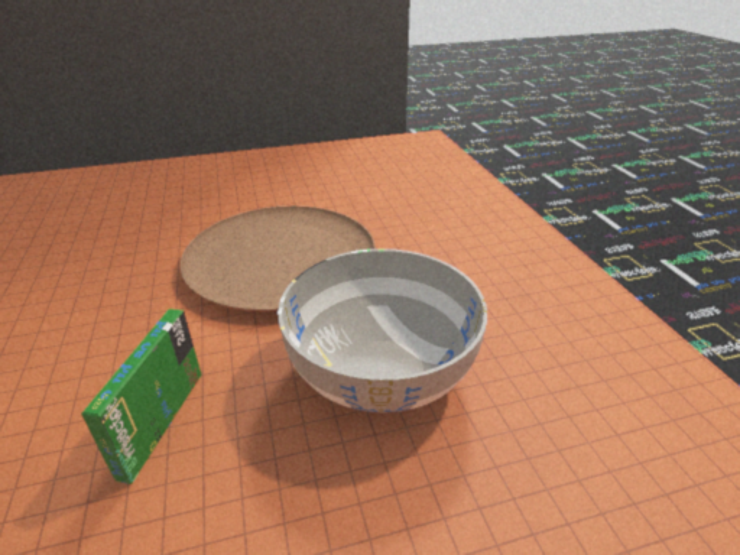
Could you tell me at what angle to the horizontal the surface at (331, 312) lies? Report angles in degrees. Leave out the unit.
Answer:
52
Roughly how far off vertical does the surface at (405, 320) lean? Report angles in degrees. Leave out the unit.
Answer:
49
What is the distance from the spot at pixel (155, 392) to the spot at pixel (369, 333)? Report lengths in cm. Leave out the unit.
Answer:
11.9
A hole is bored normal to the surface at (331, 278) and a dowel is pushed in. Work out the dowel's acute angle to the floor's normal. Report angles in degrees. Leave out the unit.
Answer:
82
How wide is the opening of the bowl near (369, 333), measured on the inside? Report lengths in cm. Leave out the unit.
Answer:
9.9
